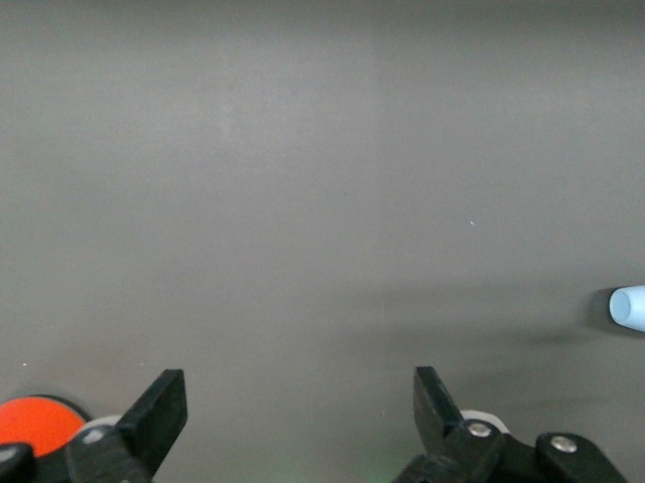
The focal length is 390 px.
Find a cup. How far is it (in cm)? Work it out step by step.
Location: (630, 307)
Edge pixels: (626, 287), (626, 327)
Apparent span = 327 − 287 = 40 px
Actual span ≈ 5.9 cm
Depth = focal length × actual span / apparent span = 390 × 5.9 / 40 = 57.5 cm
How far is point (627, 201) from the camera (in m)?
0.562
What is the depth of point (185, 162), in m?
0.556
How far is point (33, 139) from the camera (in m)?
0.552
